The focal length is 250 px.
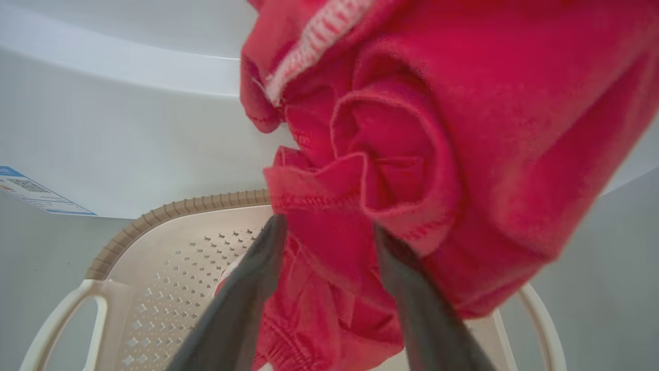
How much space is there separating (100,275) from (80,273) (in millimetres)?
169

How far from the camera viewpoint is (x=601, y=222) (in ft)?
1.276

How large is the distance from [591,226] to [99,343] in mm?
636

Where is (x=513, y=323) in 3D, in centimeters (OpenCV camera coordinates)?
(23.4, 17.9, 30.7)

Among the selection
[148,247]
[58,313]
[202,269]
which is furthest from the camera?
[202,269]

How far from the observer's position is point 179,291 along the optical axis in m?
0.275

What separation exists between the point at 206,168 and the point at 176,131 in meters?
0.040

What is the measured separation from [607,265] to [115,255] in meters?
0.617

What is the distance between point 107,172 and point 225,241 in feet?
0.382

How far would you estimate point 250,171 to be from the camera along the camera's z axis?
20.0 cm

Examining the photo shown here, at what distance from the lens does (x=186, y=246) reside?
0.814 ft

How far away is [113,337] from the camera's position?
0.668ft

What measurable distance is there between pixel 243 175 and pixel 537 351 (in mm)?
397

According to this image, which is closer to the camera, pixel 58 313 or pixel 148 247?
pixel 58 313

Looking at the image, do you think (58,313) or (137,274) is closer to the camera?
(58,313)

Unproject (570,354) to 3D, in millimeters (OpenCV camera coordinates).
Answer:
(301, 213, 291)

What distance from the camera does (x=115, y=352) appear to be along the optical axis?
0.203m

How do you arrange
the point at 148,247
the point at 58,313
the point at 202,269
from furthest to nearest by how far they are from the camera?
the point at 202,269, the point at 148,247, the point at 58,313

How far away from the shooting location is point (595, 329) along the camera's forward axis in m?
0.308

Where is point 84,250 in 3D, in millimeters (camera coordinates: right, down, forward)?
(-309, 88, 311)

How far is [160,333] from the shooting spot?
0.253 metres

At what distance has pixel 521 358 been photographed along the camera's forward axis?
290 millimetres

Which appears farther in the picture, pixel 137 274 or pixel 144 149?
pixel 137 274
